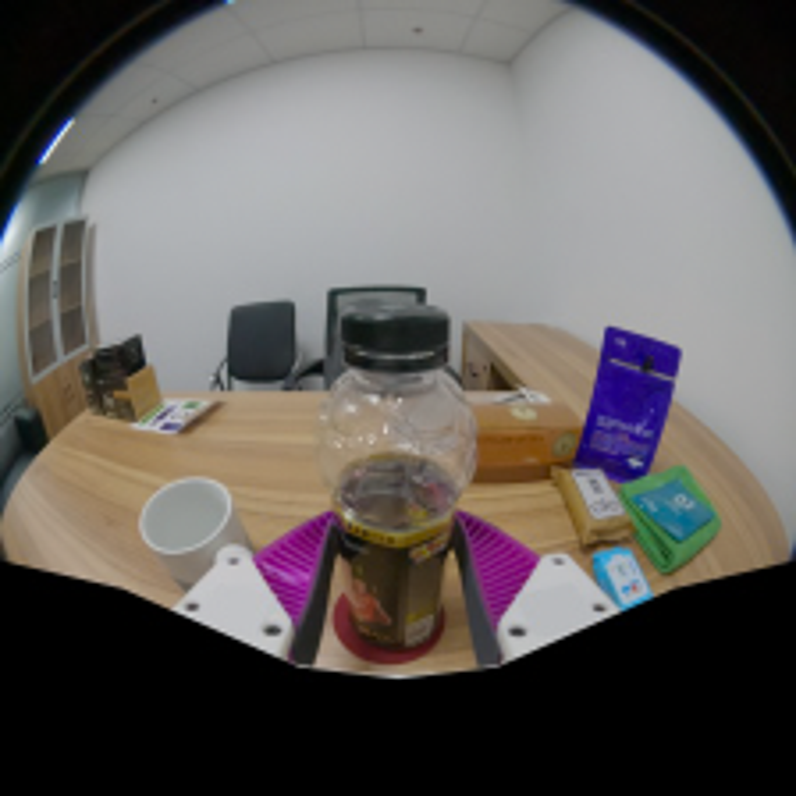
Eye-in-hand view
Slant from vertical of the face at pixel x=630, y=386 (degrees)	10 deg
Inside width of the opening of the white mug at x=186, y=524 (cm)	8 cm
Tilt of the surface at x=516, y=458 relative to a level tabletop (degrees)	86 deg
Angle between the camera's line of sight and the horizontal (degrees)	25 deg
